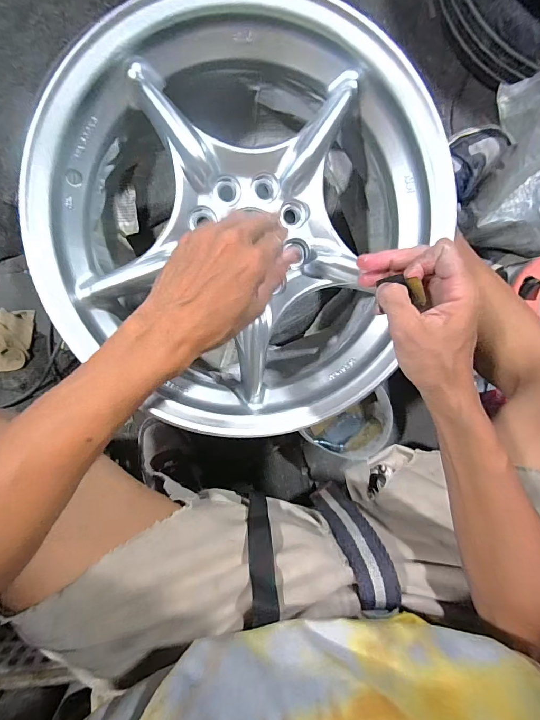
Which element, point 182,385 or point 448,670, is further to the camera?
point 182,385

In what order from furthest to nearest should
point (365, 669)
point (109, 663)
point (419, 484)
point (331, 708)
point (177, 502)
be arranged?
point (419, 484), point (177, 502), point (109, 663), point (365, 669), point (331, 708)

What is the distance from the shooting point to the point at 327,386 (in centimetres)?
42.1

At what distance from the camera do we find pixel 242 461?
660 mm

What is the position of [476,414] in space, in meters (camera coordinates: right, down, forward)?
(0.170, 0.045, 0.313)

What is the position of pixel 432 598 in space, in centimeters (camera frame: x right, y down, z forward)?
(15.6, 23.1, 36.1)

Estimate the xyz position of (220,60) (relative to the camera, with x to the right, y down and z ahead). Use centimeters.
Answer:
(-5.0, -29.3, 36.3)

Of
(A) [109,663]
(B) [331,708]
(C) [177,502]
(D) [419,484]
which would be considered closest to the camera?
(B) [331,708]

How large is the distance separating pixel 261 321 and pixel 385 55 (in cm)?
26.7

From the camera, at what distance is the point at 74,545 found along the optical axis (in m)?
0.297

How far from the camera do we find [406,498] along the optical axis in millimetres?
450

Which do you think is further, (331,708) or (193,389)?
(193,389)

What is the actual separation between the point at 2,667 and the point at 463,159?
3.570ft

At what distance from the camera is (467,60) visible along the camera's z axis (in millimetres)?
732

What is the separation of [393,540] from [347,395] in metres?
0.157

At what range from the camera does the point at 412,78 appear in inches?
13.77

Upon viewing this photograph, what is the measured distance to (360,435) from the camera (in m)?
0.658

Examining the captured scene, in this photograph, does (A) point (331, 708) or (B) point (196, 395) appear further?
(B) point (196, 395)

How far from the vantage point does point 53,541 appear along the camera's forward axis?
11.23 inches

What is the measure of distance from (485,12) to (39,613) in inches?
40.24

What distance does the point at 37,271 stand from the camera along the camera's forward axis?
329mm

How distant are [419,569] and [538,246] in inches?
23.23

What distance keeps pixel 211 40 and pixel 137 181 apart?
0.658 feet
